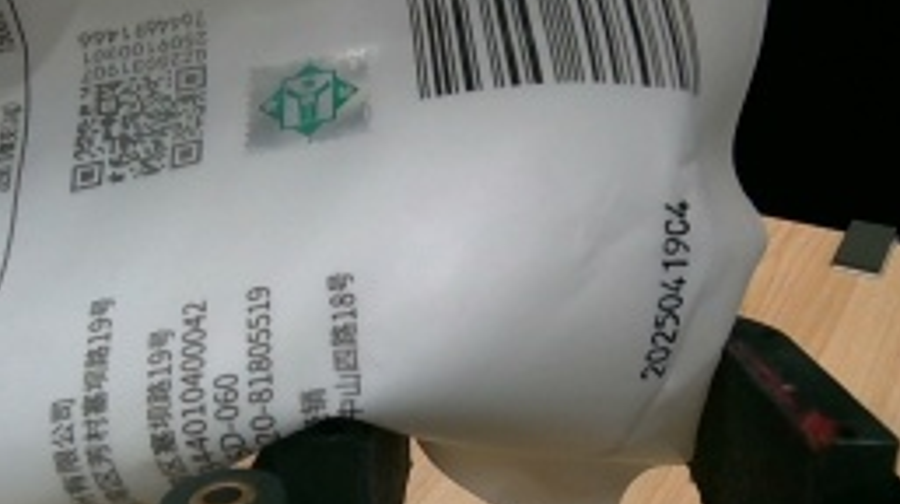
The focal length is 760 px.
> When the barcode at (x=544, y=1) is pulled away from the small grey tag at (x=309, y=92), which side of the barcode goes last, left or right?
left
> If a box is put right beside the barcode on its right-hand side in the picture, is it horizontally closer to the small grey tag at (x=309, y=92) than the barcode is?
no
